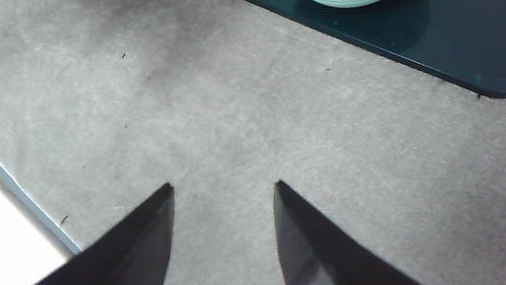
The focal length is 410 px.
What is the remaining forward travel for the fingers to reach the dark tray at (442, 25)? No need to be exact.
About 20 centimetres.
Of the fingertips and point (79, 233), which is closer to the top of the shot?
The fingertips.
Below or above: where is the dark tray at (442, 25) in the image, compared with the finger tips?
Above.
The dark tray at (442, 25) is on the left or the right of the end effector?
Right.
